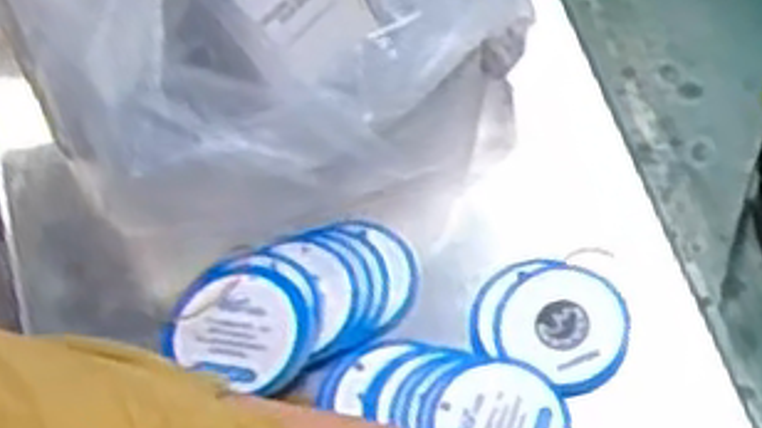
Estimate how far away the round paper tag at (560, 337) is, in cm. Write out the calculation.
Endpoints: (469, 327), (631, 327)
Real size: about 5.9 cm
Size in pixels = 631 - 469 = 162 px
Focal length: about 1500 px
Depth = focal length * real size / size in pixels = 1500 * 5.9 / 162 = 54.6 cm
